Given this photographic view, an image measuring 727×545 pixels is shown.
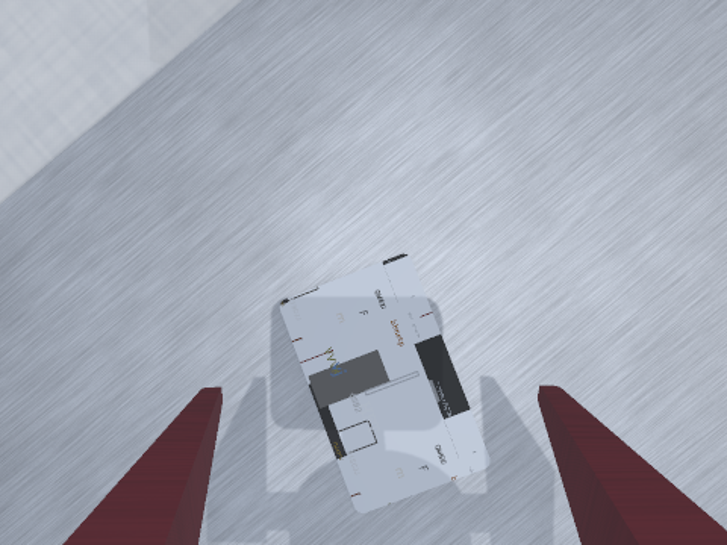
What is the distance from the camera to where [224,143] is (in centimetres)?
26.0

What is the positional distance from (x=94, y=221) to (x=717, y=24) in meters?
0.251

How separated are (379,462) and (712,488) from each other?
0.398ft

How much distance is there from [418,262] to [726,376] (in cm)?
11.9

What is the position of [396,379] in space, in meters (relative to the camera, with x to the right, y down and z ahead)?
(0.012, 0.040, 0.252)

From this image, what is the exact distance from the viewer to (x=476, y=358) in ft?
0.825

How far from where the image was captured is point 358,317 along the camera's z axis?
0.253m

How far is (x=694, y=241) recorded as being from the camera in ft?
0.822

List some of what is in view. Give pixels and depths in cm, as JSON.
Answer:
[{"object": "card", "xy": [383, 383], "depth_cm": 25.2}]

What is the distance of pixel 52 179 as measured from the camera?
26.2 centimetres

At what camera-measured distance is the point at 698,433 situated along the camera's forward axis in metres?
0.247

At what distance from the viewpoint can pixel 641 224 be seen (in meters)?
0.251

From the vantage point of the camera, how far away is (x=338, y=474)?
25.1 centimetres

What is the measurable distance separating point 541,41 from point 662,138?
2.30 inches

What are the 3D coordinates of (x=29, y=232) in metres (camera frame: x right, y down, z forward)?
(-0.134, -0.016, 0.261)
